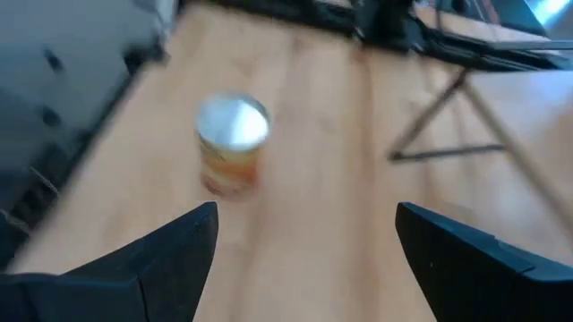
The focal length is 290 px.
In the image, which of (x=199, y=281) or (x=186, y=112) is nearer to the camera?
(x=199, y=281)

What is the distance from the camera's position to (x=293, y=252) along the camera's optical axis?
30.3cm

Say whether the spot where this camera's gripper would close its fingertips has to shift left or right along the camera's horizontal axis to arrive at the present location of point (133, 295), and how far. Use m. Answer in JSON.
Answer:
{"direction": "left", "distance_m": 0.040}

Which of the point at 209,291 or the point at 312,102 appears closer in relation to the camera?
the point at 209,291

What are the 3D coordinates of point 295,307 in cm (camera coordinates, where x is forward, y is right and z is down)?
(27.5, 1.1, 13.7)

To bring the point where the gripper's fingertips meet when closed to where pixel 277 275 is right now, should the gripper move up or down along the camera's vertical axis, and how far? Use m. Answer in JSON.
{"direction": "down", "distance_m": 0.093}

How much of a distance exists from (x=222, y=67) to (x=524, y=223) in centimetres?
46.3

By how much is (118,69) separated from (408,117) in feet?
1.398

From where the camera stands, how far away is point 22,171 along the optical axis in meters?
0.292

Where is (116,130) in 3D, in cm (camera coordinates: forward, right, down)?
(34.8, -20.1, -3.9)

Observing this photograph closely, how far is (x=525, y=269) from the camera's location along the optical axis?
0.059 m

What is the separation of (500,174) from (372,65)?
25.6cm

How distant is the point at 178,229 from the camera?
8.0cm

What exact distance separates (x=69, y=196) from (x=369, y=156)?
34.8 centimetres

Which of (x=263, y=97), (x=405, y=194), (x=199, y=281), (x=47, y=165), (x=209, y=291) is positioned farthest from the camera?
(x=263, y=97)

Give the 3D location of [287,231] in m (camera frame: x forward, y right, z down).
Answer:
(0.315, 0.004, 0.074)

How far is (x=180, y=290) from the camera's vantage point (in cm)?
7.6

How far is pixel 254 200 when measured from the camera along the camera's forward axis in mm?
328

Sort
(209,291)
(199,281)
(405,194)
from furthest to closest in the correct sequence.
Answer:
(405,194) → (209,291) → (199,281)

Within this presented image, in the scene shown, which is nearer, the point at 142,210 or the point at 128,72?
the point at 142,210

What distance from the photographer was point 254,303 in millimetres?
271

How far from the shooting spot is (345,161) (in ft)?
1.239

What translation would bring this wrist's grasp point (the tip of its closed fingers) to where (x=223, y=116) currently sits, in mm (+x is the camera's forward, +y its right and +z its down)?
(151, -65, -60)

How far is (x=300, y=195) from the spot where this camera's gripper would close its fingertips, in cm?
23.2

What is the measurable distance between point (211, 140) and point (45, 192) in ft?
0.620

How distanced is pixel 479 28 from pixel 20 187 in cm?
82.5

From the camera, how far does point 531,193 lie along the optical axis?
0.399 metres
